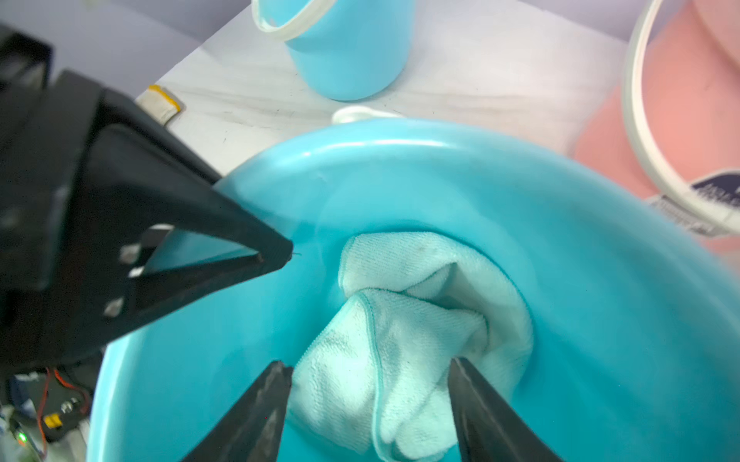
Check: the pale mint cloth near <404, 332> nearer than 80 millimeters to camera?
No.
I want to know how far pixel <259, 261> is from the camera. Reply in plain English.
Looks like 126 millimeters.
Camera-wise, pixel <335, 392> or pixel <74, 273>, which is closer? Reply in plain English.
That's pixel <74, 273>.
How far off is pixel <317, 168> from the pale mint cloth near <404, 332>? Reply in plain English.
Best guess: 130 millimeters.
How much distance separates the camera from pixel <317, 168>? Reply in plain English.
About 111 millimeters.
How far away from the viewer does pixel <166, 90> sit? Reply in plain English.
Somewhere near 433 millimeters.
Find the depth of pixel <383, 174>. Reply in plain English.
The depth is 112 millimeters.
